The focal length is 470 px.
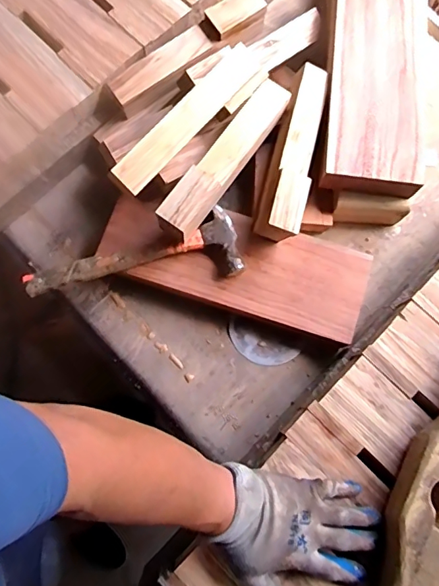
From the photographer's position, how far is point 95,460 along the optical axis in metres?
0.301

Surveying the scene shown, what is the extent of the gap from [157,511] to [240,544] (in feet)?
0.561

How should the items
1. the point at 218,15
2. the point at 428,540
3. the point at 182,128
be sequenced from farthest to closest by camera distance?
the point at 218,15, the point at 182,128, the point at 428,540

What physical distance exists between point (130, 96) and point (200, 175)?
0.179 metres

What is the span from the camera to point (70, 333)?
4.090 feet

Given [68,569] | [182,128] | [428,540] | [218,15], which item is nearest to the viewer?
[428,540]

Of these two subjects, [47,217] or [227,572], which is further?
[47,217]

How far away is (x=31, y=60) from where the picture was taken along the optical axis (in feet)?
2.195

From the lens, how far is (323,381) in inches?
24.68

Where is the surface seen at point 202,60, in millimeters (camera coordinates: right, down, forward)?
(-25, -330, 662)

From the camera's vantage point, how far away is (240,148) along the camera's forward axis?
630 millimetres

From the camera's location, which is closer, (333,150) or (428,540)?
(428,540)

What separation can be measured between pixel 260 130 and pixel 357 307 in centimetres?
27.7

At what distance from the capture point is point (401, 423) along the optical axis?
1.887ft

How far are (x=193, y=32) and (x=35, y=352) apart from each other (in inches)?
35.38

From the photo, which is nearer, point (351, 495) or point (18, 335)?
point (351, 495)

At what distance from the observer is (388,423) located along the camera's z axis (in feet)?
1.888

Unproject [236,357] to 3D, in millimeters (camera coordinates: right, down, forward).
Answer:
(25, 93, 679)

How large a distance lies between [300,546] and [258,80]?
1.908 feet

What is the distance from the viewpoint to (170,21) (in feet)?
2.280

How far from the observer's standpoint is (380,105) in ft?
2.144

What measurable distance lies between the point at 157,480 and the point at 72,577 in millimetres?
1116

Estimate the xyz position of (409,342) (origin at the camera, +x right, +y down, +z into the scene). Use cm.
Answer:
(24.2, 6.3, 59.6)
